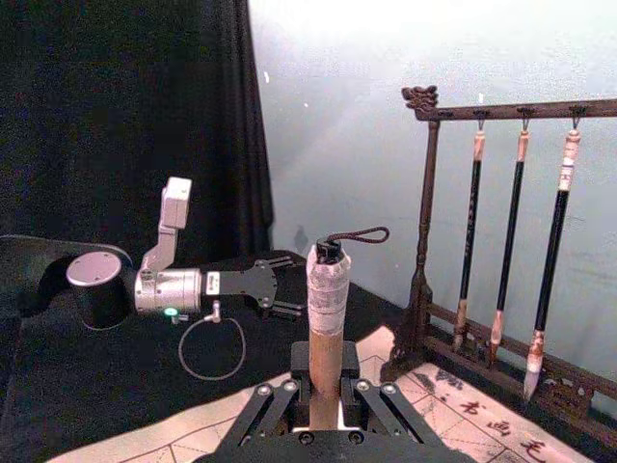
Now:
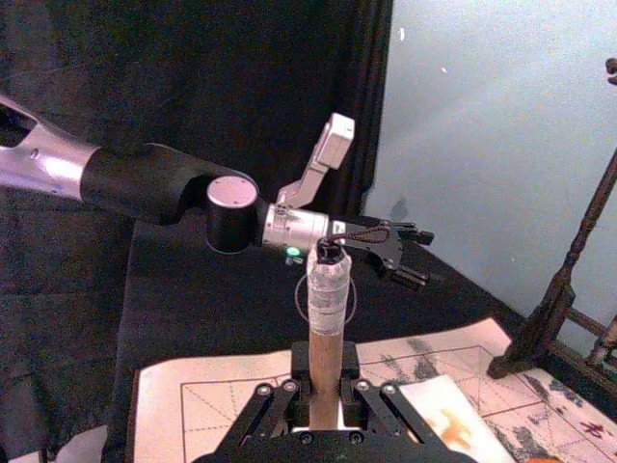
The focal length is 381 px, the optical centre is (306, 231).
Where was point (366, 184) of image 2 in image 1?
[268, 220]
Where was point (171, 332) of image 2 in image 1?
[56, 427]
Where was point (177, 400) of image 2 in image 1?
out of view
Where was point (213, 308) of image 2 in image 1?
[107, 387]
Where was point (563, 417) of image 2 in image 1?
[446, 403]
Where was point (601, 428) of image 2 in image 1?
[477, 405]
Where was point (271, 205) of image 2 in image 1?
[138, 273]
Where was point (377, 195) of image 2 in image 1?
[280, 228]
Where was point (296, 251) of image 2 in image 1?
[173, 311]
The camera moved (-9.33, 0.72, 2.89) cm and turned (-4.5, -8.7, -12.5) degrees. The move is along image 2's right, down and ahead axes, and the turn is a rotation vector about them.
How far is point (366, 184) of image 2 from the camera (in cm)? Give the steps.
Match in image 1: (268, 220)
Lens distortion: small
Corrected for the turn = (268, 220) rotated by (4.5, 8.7, 12.5) degrees = (332, 188)
Disparity in x = 332 - 366 = -34 px
Pixels from centre = 332 - 306 = 26 px
Depth = (focal length * move right - pixels from centre * move ahead) / disparity = (381 * (-9.33) - 26 * 2.89) / (-34) = (-3554.73 - 75.14) / (-34) = -3629.87 / (-34) = 106.8 cm
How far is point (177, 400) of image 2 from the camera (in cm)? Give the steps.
Match in image 1: out of view, so can't triangulate
Depth: about 36.9 cm
